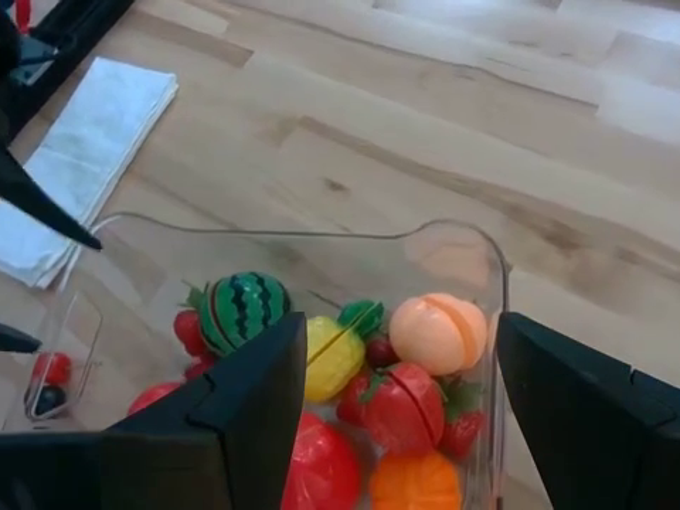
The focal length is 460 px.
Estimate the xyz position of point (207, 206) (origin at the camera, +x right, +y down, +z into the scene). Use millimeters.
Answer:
(-114, -42, 410)

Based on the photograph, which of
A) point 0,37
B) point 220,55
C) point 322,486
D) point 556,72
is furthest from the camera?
point 220,55

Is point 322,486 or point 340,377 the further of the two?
point 340,377

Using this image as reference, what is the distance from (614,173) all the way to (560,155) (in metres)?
0.039

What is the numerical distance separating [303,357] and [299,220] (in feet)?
0.927

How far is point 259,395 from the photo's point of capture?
6.9 centimetres

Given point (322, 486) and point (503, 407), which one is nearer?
point (322, 486)

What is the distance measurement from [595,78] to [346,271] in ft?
0.807

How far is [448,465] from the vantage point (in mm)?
255

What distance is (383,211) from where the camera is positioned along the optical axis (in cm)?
35.8

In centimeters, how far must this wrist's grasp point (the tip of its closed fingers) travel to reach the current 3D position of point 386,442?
16.5

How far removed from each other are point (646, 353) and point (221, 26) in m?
0.490

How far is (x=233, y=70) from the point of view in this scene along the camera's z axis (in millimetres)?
465

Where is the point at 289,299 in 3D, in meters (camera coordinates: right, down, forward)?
(-0.035, 0.031, 0.328)

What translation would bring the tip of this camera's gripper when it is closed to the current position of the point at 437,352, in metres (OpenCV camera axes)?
(0.039, 0.039, 0.160)

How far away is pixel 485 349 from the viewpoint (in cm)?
29.7

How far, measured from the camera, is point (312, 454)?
0.837 ft

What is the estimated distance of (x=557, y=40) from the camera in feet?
1.210

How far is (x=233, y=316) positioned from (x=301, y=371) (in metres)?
0.212

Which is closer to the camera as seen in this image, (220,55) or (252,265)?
(252,265)

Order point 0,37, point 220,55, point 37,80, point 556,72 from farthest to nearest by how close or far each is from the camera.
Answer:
point 37,80 → point 220,55 → point 556,72 → point 0,37

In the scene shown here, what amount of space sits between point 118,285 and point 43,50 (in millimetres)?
309

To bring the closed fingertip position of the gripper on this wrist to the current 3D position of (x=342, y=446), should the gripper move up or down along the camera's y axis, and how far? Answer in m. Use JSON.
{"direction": "down", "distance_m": 0.091}

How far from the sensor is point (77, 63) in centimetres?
53.5

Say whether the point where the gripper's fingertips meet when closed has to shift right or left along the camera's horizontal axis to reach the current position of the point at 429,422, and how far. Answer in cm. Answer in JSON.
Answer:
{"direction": "right", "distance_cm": 3.1}

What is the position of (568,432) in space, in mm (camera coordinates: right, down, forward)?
(40, 31, 78)

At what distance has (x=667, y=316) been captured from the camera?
27.2 centimetres
